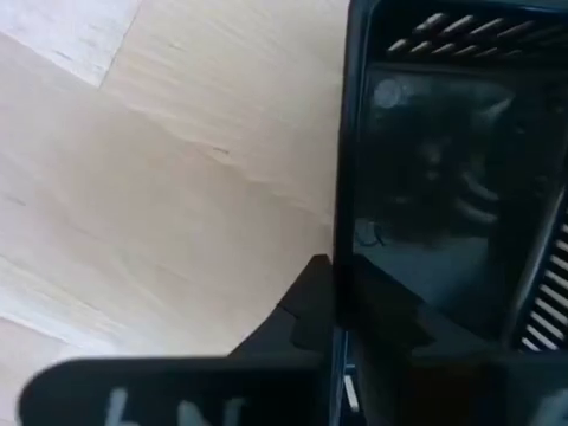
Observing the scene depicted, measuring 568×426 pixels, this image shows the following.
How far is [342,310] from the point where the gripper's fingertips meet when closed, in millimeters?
16

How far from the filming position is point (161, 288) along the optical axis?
0.154 meters

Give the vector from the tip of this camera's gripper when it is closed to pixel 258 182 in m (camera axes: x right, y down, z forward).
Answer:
(-0.024, -0.030, 0.037)

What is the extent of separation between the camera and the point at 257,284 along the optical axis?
16.1cm

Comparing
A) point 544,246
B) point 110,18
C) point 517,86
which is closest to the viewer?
point 110,18

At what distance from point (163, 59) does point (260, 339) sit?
10.2 cm

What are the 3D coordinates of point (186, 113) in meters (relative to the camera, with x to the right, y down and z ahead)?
(-0.034, -0.035, 0.133)

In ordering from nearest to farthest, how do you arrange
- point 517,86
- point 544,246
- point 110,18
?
point 110,18
point 517,86
point 544,246

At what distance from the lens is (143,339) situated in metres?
0.161

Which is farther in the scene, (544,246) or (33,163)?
(544,246)

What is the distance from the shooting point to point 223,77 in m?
0.131

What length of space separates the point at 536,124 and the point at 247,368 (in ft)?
0.544

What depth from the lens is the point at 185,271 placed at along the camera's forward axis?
153 millimetres

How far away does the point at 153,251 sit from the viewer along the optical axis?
0.148 m

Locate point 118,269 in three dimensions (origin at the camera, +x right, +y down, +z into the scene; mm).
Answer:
(-63, 22, 148)

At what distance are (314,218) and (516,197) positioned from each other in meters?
0.090

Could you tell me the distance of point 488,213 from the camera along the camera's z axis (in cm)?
16.3

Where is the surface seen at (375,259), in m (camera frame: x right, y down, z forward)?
(0.040, 0.020, 0.163)

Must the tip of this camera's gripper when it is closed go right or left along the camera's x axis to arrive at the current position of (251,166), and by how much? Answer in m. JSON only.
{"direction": "left", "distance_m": 0.027}

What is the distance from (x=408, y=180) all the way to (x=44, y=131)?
133 millimetres

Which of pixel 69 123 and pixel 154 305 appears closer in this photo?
pixel 69 123

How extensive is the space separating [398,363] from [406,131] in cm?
10.6

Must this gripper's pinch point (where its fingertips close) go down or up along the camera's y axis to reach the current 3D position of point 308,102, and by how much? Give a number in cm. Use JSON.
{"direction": "up", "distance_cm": 5.9}

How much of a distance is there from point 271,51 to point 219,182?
50 millimetres

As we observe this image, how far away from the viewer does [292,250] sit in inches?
6.22

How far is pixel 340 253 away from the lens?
0.097 metres

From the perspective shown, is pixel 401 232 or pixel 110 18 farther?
pixel 401 232
